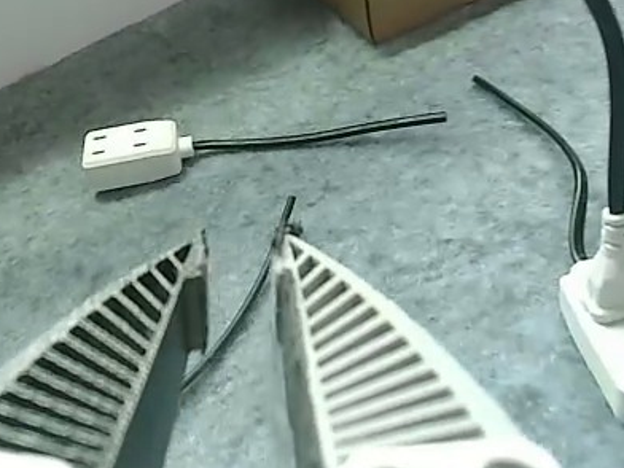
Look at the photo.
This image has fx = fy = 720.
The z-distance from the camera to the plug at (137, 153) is 35.9 cm.
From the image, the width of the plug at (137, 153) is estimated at 3.2 cm.
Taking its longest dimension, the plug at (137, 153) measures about 5.6 cm.
